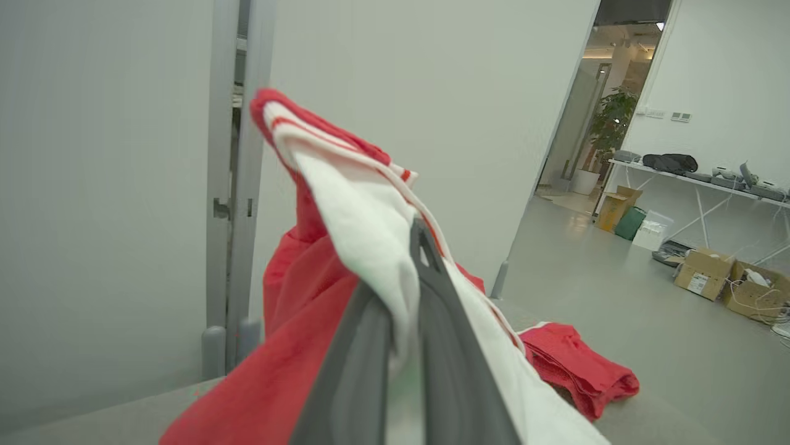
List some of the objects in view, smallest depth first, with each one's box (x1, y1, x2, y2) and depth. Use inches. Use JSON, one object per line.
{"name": "white table", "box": [0, 379, 720, 445], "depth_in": 16.1}
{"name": "folded red cloth", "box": [519, 323, 639, 421], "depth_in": 17.1}
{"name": "cardboard box", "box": [666, 248, 735, 301], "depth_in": 73.4}
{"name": "black bag", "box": [642, 154, 698, 175], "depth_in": 106.8}
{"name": "cardboard box", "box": [596, 186, 642, 233], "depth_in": 117.3}

